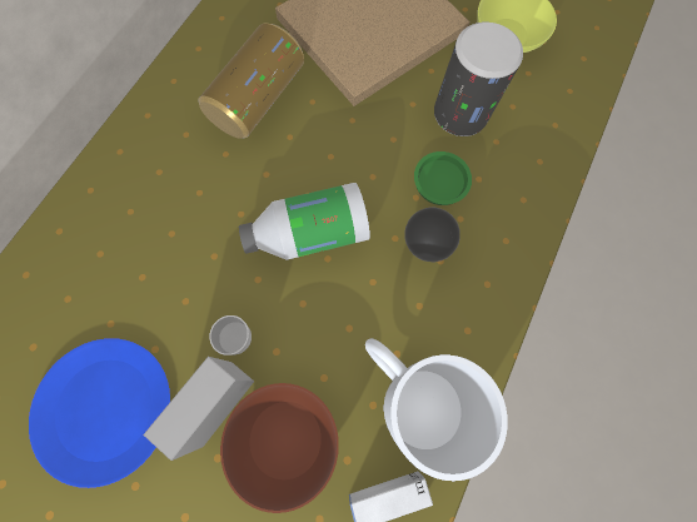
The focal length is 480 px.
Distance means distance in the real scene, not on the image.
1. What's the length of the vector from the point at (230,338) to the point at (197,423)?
~11.7 centimeters.
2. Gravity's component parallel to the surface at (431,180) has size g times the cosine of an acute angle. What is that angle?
~90 degrees.
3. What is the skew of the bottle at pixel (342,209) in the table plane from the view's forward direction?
~71 degrees.
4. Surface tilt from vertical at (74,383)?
~88 degrees.
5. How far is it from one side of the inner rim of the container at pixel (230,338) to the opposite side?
~3.5 centimeters.
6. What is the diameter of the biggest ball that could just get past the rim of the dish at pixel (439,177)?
~5.6 centimeters.
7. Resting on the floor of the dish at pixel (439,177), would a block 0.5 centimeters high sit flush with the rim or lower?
Yes.
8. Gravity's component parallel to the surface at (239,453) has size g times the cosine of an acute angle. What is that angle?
~24 degrees.
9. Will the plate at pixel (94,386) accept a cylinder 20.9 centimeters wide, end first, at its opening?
No.
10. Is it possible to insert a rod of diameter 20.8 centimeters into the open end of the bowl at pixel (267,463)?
No.
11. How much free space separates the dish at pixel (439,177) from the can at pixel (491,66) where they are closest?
~2.8 centimeters.
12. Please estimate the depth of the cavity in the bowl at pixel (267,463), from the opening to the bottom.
~4.7 centimeters.
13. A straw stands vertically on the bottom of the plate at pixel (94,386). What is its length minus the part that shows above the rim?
~0.7 centimeters.
